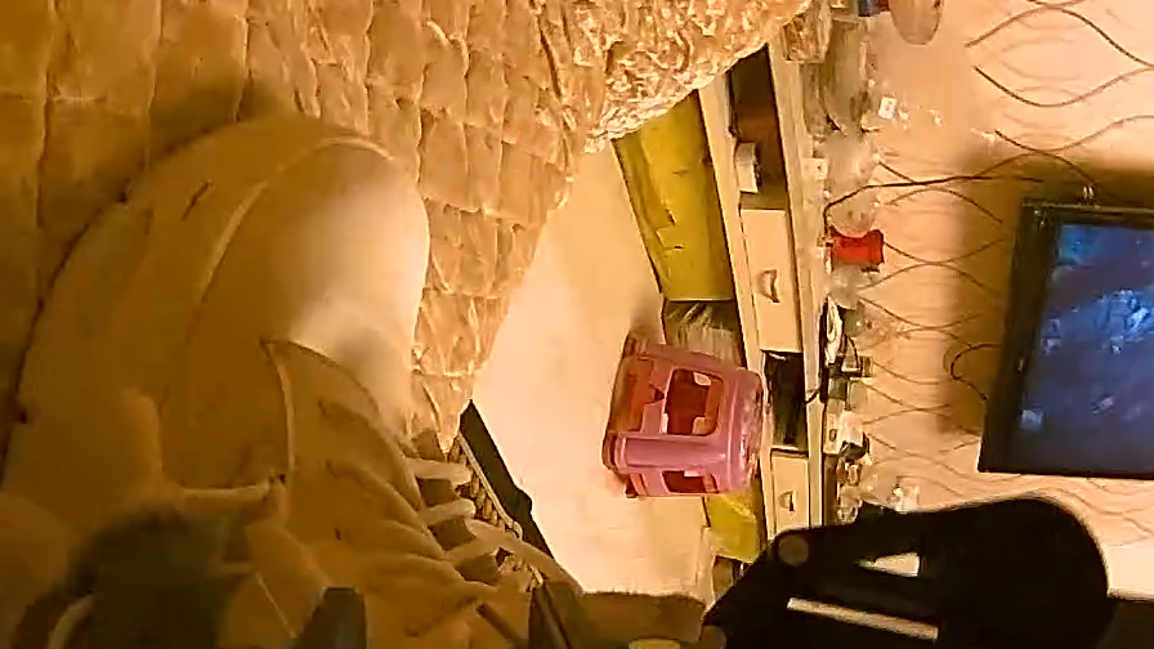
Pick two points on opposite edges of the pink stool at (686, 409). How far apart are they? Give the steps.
Physical span ≈ 31.4 cm
Edges: (669, 496), (698, 352)
Apparent span = √((698 - 669)² + (496 - 352)²) = 147 px
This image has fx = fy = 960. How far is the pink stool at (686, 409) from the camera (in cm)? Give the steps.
Distance from the camera = focal length × physical span / apparent span = 960 × 31.4 / 147 = 205.1 cm
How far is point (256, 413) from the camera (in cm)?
23.7
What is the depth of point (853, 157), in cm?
187.6
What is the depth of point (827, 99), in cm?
171.1
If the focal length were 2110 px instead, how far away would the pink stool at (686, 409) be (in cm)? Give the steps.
Distance from the camera = focal length × physical span / apparent span = 2110 × 31.4 / 147 = 450.7 cm
